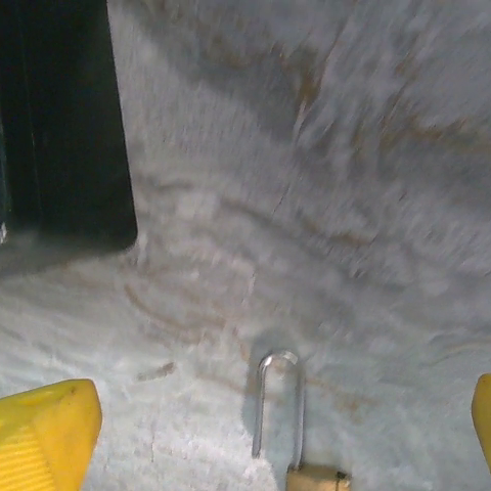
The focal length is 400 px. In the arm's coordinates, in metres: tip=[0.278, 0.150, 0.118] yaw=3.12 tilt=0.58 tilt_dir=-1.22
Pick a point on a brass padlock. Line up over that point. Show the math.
Brass padlock: at (305, 476)
Spot straight below the gripper: (335, 337)
Gap right in the image ≈ -0.016 m
Gap up in the image ≈ -0.064 m
Image right, in the arm's axes = (cos(yaw), sin(yaw)) = (cos(3.12), sin(3.12)) = (-1.000, 0.022)
Image up, in the arm's axes = (-sin(yaw), cos(yaw)) = (-0.022, -1.000)
Move = gap right × image right + gap up × image up = -0.016 × (-1.000, 0.022) + (-0.064) × (-0.022, -1.000) = (0.017, 0.064) m
Goal = tip + move = (0.278, 0.150) + (0.017, 0.064) = (0.295, 0.214) m
Distance to move = √(0.017² + 0.064²) = 0.066 m
Already lined up (within 0.02 m)? 0.066 ≥ 0.02, so no
